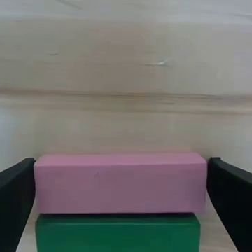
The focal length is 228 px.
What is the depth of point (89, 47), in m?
0.098
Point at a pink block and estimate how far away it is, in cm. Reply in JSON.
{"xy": [120, 183], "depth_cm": 9.8}
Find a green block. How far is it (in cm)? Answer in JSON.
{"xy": [117, 234], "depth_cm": 10.1}
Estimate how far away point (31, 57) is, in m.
0.100
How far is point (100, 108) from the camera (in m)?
0.103
